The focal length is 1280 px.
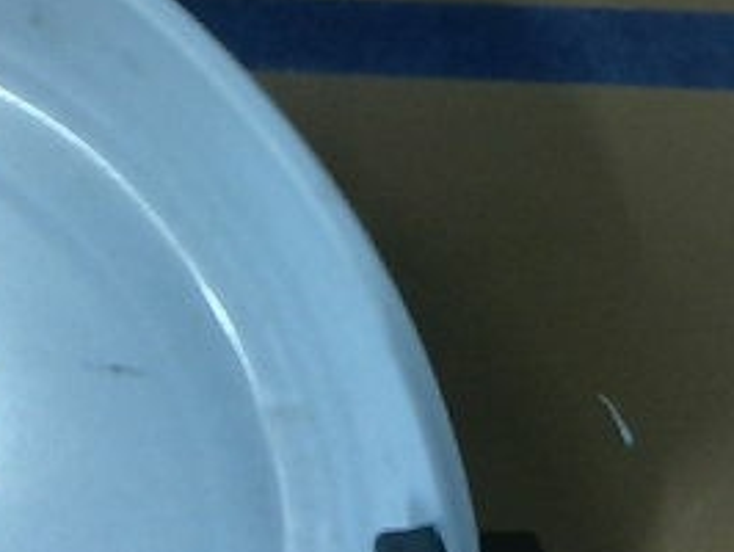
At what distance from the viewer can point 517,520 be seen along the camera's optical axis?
0.185 metres

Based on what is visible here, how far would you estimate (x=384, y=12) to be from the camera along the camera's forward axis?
0.162m

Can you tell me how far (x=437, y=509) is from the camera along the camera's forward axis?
0.168 meters

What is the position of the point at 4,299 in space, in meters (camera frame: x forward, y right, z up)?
(0.180, -0.050, -0.003)

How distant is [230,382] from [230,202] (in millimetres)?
27

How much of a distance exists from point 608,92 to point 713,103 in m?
0.013

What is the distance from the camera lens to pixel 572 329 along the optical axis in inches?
6.88

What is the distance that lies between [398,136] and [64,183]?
0.150 feet

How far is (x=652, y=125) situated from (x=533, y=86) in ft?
0.053

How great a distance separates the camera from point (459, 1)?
161mm

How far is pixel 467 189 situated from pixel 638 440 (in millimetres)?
43

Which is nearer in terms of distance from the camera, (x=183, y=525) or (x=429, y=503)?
(x=429, y=503)

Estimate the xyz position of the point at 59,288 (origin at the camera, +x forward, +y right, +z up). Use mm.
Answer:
(178, -43, -2)

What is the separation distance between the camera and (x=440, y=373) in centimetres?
17.9

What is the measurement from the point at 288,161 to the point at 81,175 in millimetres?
30

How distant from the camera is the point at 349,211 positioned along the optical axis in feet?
0.552

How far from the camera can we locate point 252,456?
18.5cm

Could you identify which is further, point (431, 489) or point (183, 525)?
point (183, 525)

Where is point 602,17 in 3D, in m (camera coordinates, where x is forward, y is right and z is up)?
(0.160, 0.030, 0.033)

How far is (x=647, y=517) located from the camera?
0.184 meters
